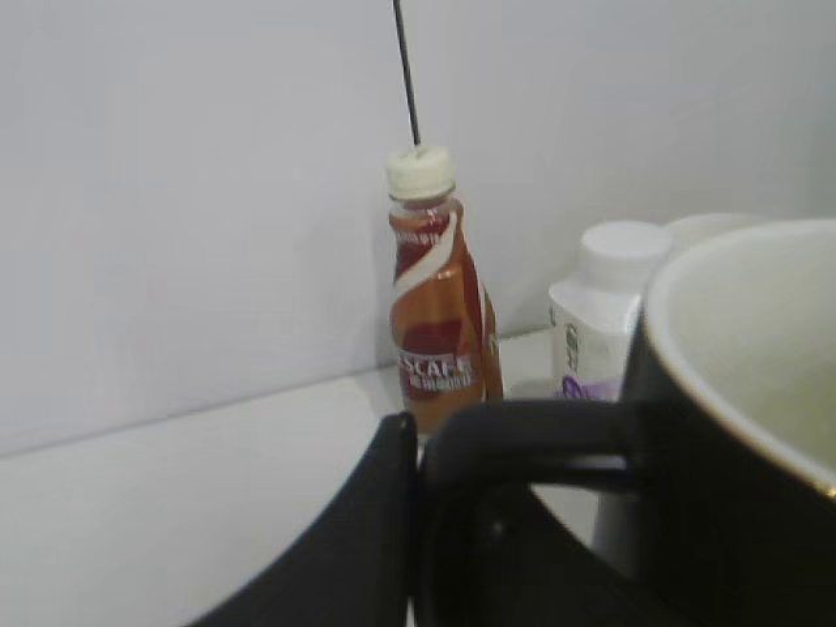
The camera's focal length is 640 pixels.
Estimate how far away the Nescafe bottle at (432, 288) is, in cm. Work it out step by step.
Physical size ≈ 4.3 cm
Endpoints: (394, 295), (478, 280)
Apparent size = √((478 − 394)² + (295 − 280)²) = 85 px
Depth = focal length × physical size ÷ apparent size = 640 × 4.3 ÷ 85 = 32.4 cm
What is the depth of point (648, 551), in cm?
8.3
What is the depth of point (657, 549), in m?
0.081
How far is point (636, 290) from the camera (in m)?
0.272
